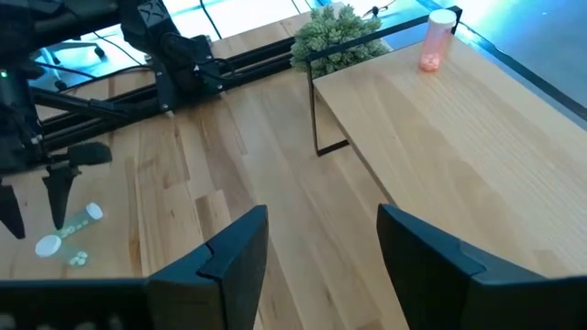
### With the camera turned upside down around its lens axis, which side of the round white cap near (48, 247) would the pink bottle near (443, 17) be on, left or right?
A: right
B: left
B

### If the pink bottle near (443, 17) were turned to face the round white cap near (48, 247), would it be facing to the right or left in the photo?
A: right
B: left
B

